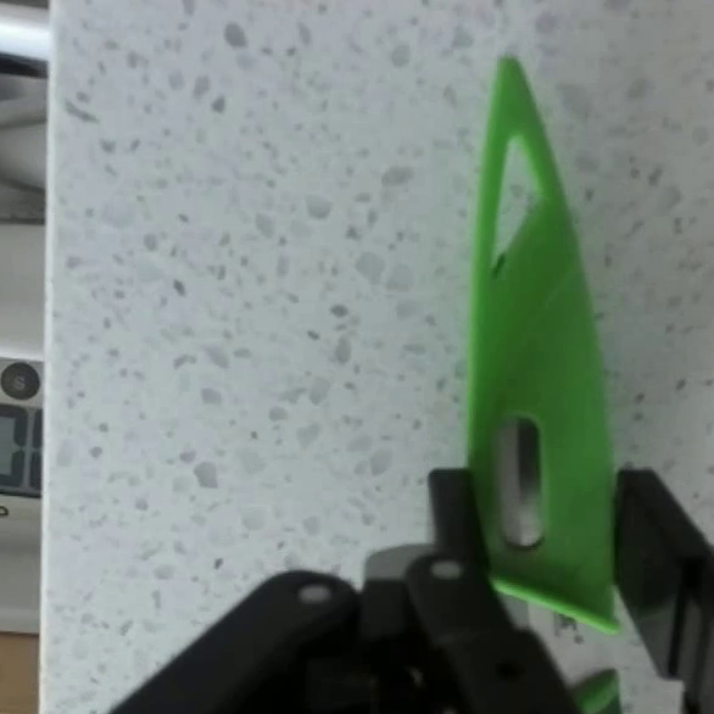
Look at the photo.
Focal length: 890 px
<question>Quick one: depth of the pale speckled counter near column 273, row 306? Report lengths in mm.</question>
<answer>It's roughly 165 mm from the lens.</answer>
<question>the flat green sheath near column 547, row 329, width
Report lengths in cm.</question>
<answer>Probably around 2.3 cm.</answer>
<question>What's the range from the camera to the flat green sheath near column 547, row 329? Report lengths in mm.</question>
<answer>The depth is 149 mm.</answer>
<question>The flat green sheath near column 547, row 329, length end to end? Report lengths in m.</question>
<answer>Around 0.091 m long.</answer>
